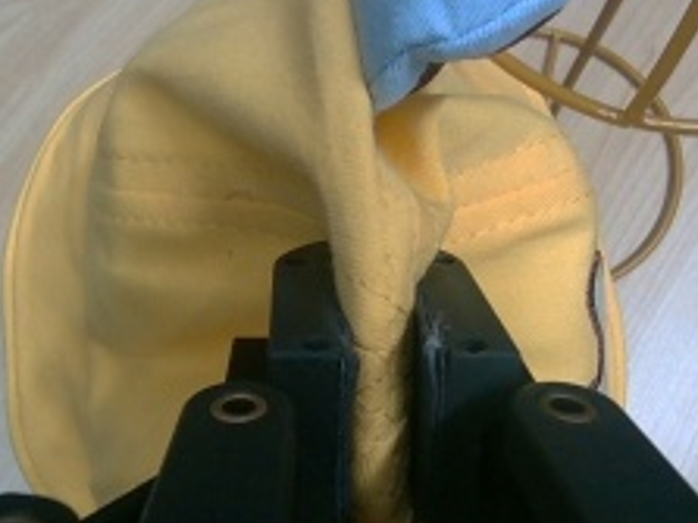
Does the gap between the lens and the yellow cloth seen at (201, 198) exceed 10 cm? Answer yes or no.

yes

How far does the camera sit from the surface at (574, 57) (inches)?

approx. 15.6 in

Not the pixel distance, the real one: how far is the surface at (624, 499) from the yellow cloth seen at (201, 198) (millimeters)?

approx. 95 mm

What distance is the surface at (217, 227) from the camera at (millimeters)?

approx. 134 mm

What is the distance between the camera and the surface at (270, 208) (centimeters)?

approx. 12.8 cm

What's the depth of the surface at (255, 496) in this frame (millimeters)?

approx. 60 mm

